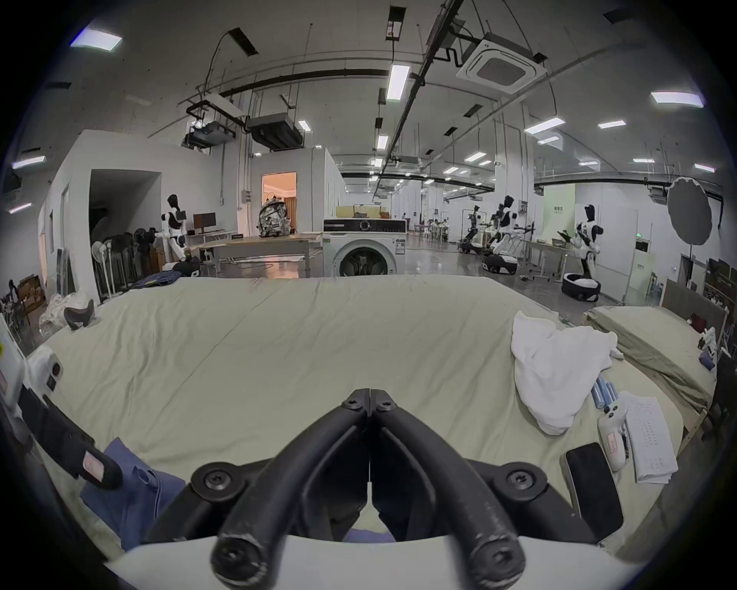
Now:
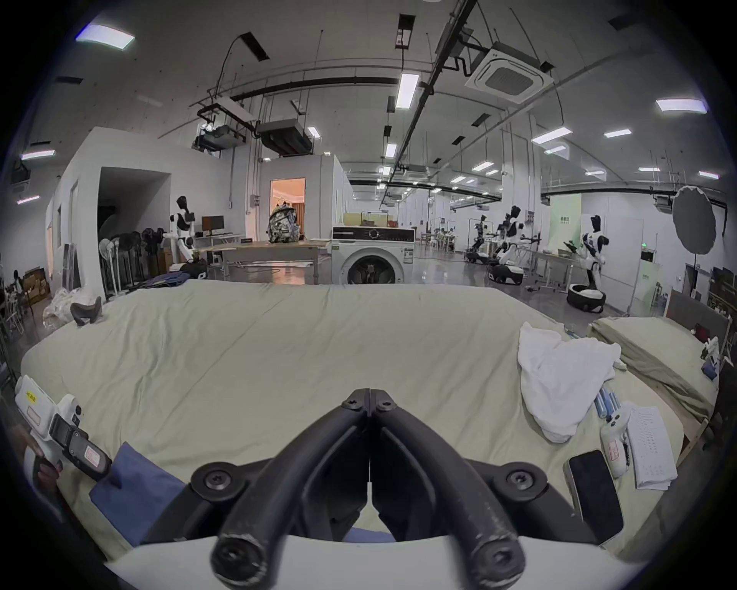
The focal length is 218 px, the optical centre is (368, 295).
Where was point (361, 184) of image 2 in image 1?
[353, 177]
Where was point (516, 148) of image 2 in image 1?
[509, 139]
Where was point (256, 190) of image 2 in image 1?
[247, 186]
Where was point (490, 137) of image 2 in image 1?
[483, 127]
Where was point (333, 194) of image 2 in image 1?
[325, 187]
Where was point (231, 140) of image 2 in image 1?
[221, 137]
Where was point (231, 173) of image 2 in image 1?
[221, 170]
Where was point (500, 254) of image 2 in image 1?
[494, 244]
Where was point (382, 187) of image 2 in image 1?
[375, 179]
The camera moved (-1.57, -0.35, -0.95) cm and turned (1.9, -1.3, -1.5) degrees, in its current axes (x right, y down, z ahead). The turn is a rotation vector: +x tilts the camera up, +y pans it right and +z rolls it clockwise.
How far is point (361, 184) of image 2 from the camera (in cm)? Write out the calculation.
In image 1: (353, 177)
Lens distortion: too large to triangulate
Depth ≈ 732.1 cm
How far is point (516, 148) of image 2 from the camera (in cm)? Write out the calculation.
In image 1: (509, 139)
Lens distortion: too large to triangulate
Depth ≈ 457.9 cm
